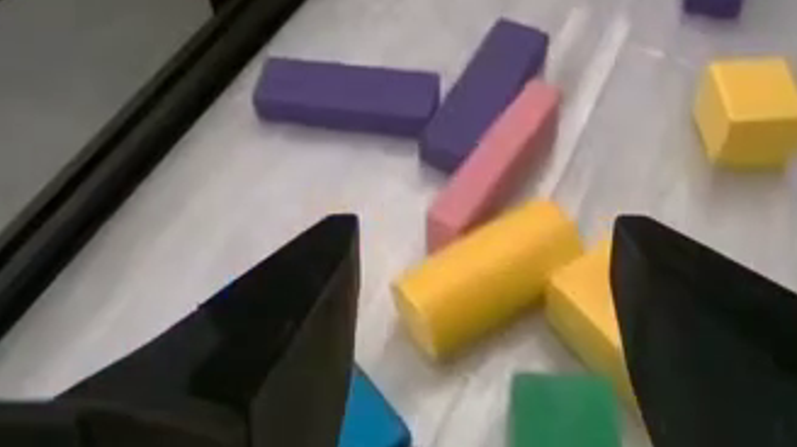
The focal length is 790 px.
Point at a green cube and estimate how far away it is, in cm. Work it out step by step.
Pixel: (564, 433)
Edges: (509, 440), (618, 440)
Apparent span = 618 - 509 = 109 px
Physical span ~ 3.1 cm
Distance from the camera = focal length * physical span / apparent span = 790 * 3.1 / 109 = 22.5 cm
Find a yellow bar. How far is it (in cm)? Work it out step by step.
Pixel: (472, 285)
Edges: (406, 326), (572, 226)
Apparent span = sqrt((572 - 406)**2 + (326 - 226)**2) = 194 px
Physical span ~ 6.5 cm
Distance from the camera = focal length * physical span / apparent span = 790 * 6.5 / 194 = 26.5 cm
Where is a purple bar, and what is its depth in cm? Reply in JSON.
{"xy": [511, 54], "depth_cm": 33.6}
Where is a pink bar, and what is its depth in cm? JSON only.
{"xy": [516, 142], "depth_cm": 29.6}
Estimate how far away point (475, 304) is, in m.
0.255
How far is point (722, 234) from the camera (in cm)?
29.3
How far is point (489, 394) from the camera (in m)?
0.260
